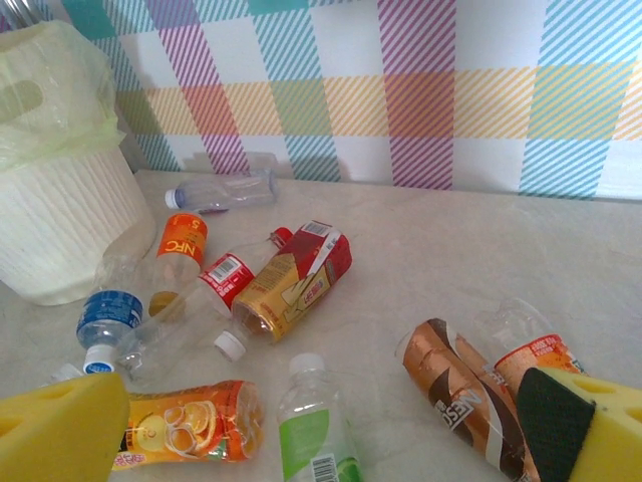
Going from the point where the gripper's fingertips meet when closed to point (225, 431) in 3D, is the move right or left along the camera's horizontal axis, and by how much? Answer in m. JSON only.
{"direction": "left", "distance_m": 0.073}

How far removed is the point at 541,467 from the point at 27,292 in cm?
64.4

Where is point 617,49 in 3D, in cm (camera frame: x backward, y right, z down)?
(-39.6, 30.5, -19.5)

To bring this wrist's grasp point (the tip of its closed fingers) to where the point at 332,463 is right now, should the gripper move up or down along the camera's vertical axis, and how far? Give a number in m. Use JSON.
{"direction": "down", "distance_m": 0.118}

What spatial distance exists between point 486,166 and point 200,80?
45.5 centimetres

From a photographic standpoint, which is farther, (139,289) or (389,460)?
(139,289)

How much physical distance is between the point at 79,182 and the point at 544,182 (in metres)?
0.584

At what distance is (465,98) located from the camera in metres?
0.486

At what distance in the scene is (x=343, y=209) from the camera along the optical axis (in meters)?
0.585

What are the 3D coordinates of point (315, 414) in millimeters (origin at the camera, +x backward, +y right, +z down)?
(-301, -1, 132)

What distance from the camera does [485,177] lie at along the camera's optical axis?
21.37 inches

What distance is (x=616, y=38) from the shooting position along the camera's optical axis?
391 millimetres

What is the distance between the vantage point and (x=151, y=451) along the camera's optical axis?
0.318m

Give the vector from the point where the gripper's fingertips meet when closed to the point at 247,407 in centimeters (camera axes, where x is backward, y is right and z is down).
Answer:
(-23.7, -5.9, 10.3)

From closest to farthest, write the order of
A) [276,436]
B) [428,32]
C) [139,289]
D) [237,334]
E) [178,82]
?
[276,436] < [237,334] < [428,32] < [139,289] < [178,82]

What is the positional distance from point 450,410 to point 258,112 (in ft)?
1.665

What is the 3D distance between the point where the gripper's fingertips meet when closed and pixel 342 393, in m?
0.299

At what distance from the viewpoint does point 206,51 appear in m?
0.589

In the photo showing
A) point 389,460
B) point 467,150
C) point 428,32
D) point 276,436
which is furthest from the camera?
point 467,150

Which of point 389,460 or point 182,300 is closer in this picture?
point 389,460

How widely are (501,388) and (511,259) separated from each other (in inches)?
7.84

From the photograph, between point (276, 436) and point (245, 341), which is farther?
point (245, 341)

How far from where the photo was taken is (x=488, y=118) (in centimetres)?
49.0

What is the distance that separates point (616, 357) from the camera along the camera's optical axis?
1.123 ft

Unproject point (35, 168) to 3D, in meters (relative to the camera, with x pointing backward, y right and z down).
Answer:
(-0.426, -0.306, -0.081)

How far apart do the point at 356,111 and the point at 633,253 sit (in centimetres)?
37.1

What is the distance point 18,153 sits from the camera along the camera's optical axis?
0.406 metres
